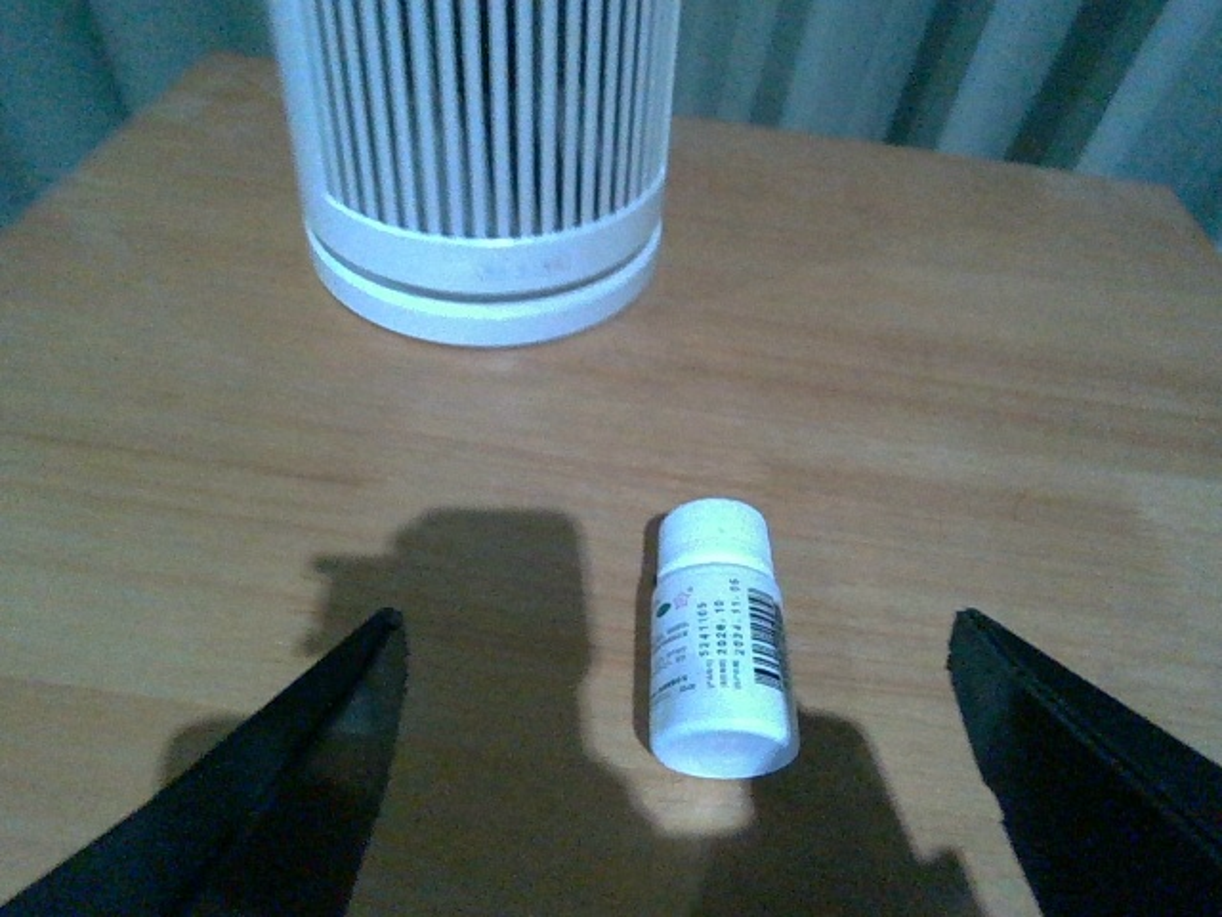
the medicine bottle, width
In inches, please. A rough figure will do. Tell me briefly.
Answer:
The real-world width of the medicine bottle is close to 1 in.
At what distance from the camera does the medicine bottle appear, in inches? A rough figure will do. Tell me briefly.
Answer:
The range from the camera to the medicine bottle is 6 in.
